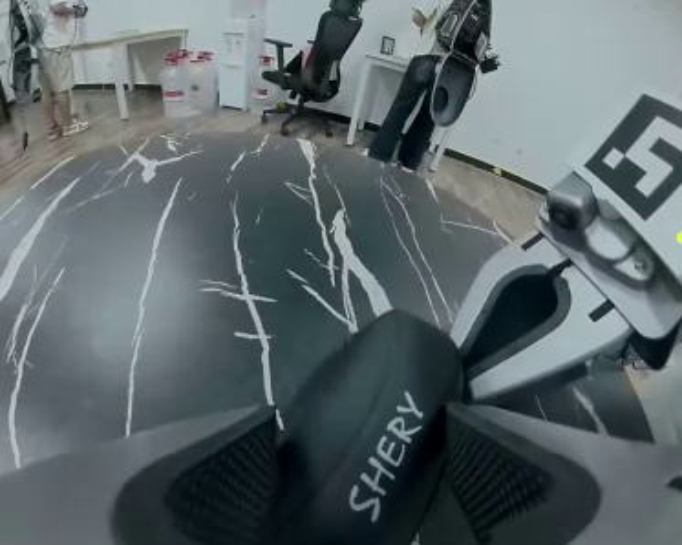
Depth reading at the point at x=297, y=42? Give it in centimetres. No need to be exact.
216cm
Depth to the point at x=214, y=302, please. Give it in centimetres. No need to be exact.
18cm
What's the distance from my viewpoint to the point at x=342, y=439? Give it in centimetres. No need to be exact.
9cm
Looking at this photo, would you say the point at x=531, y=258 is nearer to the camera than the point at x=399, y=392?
no
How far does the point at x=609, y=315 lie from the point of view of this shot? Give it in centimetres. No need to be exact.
10cm
